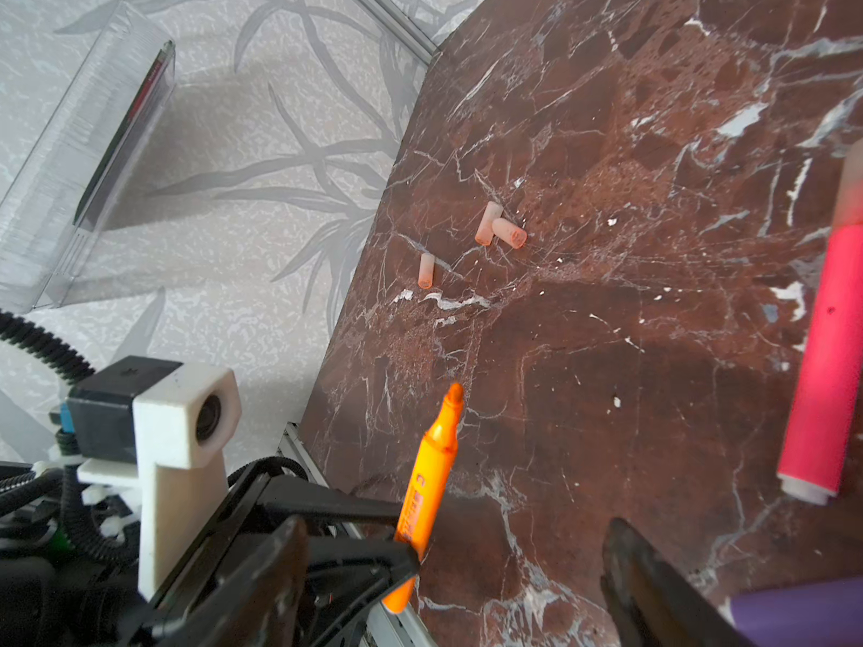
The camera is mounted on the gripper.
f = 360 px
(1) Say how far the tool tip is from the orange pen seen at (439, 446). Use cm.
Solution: 5.2
